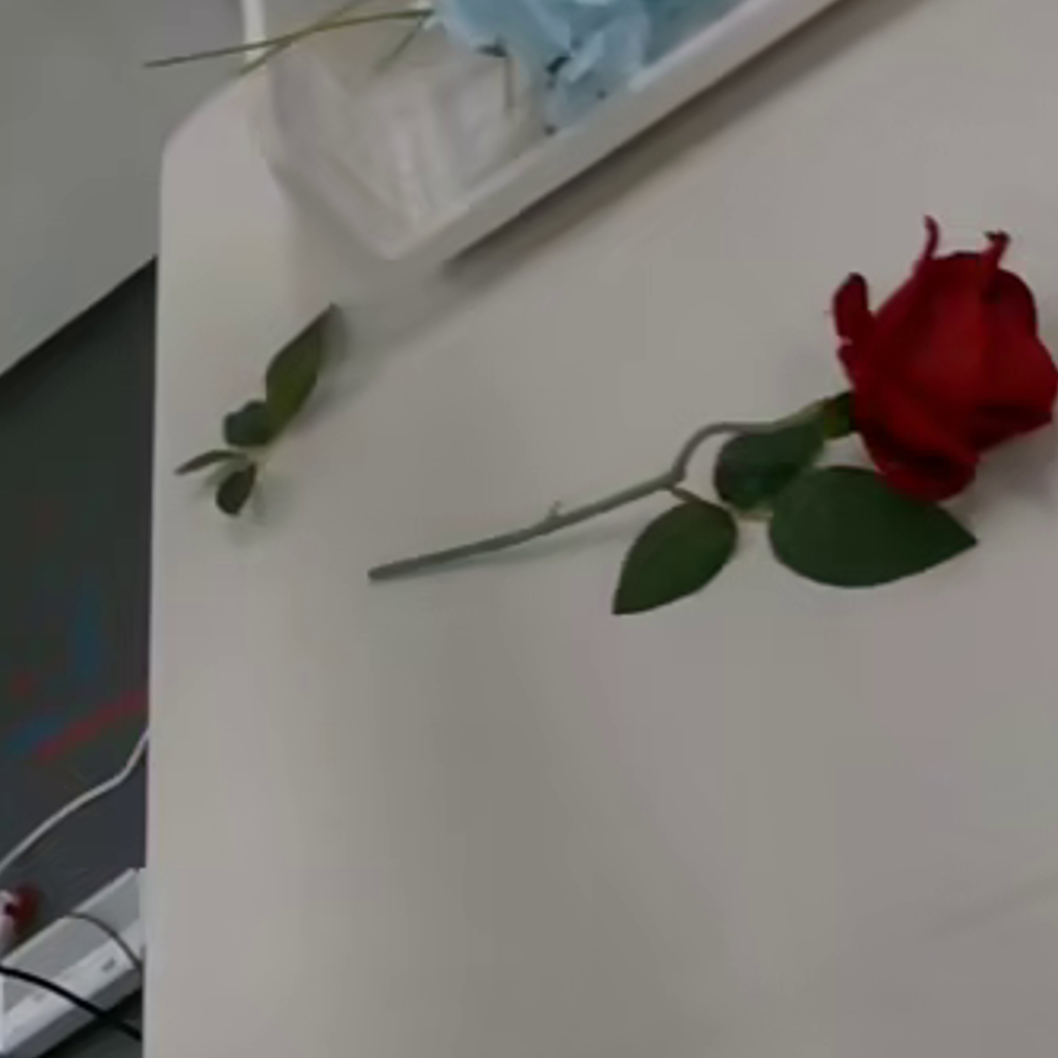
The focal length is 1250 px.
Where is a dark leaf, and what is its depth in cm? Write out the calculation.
Position in the image: (834, 524)
Endpoints: (844, 585), (892, 488)
Size in pixels = √((892 − 844)² + (585 − 488)²) = 108 px
Real size ≈ 4.1 cm
Depth = focal length × real size / size in pixels = 1250 × 4.1 / 108 = 47.5 cm
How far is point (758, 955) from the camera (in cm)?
39.2
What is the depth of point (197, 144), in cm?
102.3
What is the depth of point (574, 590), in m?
0.518
